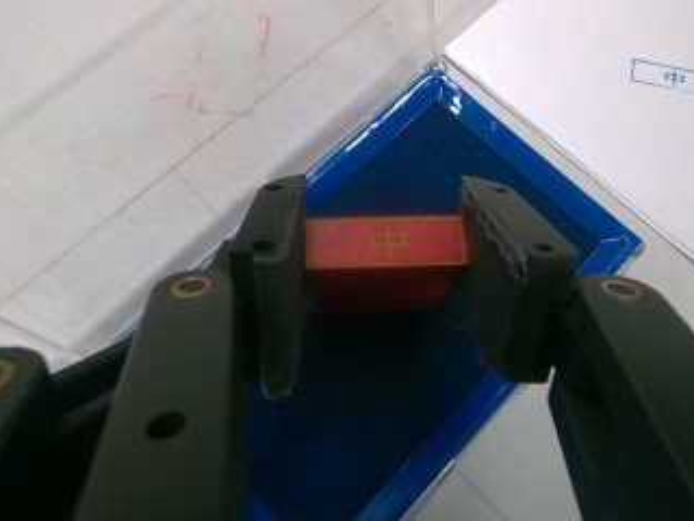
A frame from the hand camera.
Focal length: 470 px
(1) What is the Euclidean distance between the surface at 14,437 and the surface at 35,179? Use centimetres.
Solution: around 13.0cm
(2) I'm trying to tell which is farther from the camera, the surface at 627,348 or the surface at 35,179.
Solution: the surface at 35,179
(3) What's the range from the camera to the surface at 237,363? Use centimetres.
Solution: around 6.4cm
